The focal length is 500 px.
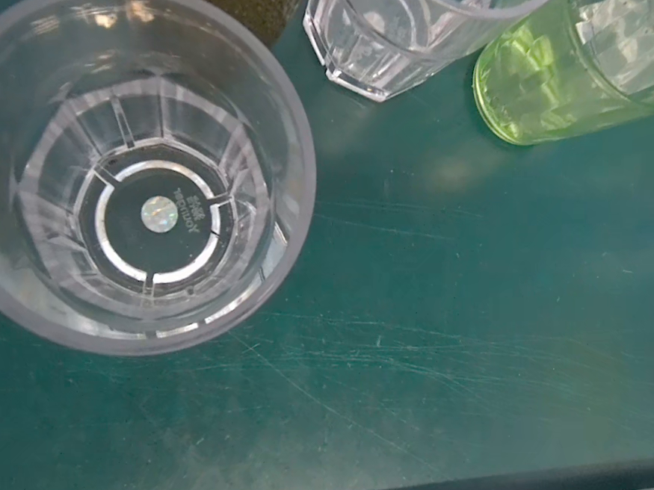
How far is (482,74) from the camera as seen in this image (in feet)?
0.788

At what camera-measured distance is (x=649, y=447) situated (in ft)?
0.851

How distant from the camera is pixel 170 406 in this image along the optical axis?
0.660 ft

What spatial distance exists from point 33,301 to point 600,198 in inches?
10.42

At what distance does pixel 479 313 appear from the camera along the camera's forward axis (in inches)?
9.46

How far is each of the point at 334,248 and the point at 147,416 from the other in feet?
0.318

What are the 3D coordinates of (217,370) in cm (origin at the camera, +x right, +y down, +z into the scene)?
(-4.4, 4.7, 20.7)

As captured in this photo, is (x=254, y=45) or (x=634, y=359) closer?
(x=254, y=45)

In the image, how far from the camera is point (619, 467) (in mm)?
253

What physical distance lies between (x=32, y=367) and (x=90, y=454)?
36 millimetres

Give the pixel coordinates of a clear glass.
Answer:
(119, 166)

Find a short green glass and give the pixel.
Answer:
[592,33]

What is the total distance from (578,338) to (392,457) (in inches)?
4.53

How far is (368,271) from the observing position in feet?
0.746

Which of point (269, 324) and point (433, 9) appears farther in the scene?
point (269, 324)

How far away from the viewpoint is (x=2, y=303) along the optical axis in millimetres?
113

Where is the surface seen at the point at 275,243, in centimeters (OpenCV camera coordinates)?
(-1.4, 0.0, 13.7)

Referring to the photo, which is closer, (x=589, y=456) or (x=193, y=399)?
(x=193, y=399)

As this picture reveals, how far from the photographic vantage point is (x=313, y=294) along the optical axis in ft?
0.722
